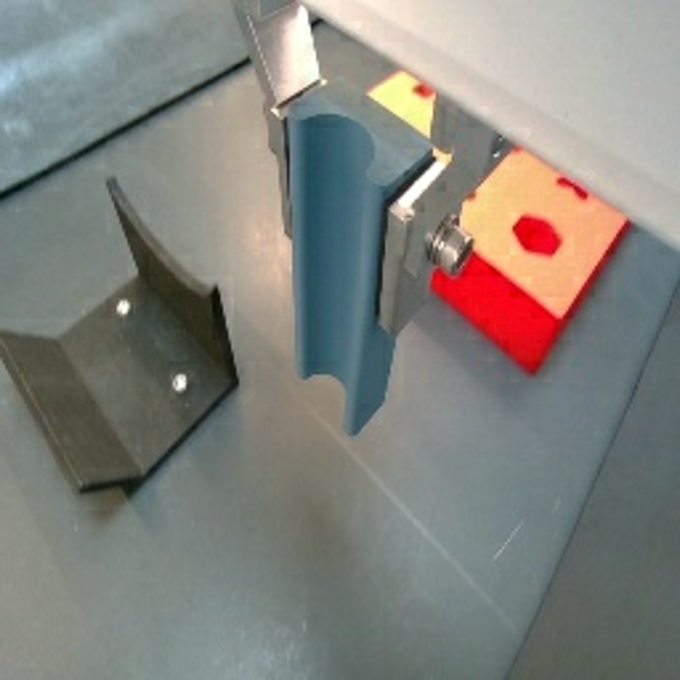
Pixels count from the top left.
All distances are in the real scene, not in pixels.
(1) Distance of the point at 391,490 relative to the point at 304,487? Use a full sentence.
Solution: distance from the point at 304,487 to the point at 391,490 is roughly 2 inches
(2) Is the distance from the camera to the point at 391,490 smaller than the distance from the camera to the point at 506,213? (yes/no)
Solution: Yes.
(3) distance from camera to the point at 452,245? Use a full sentence.
Solution: The point at 452,245 sits 4 inches from the camera.
(4) How far back from the lens is the point at 221,107? Use a full sentence.
Solution: Along the camera's viewing axis, the point at 221,107 is 19 inches out.
(5) The point at 120,628 — depth? Use a full sentence.
Solution: The camera depth at the point at 120,628 is 9 inches.
